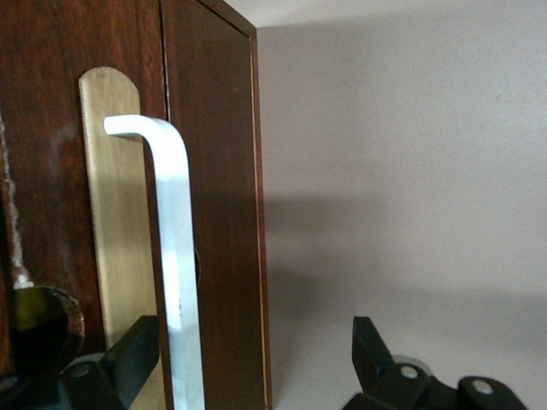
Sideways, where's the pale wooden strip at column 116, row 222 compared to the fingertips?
left by 2.3 inches
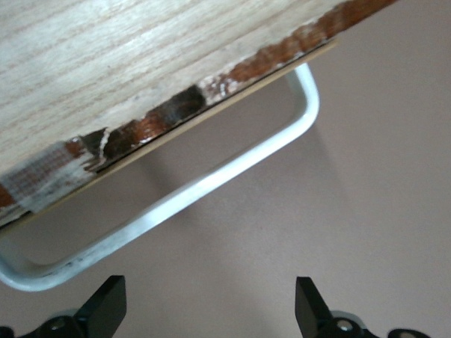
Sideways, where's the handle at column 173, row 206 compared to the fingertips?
left by 0.6 inches
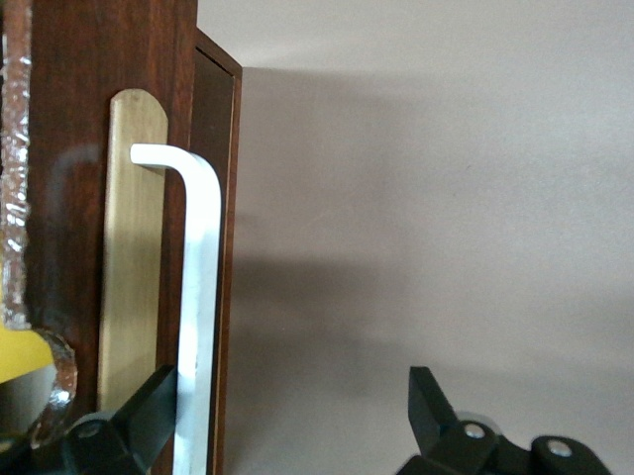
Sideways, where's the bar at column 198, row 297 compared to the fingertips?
left by 1.2 inches
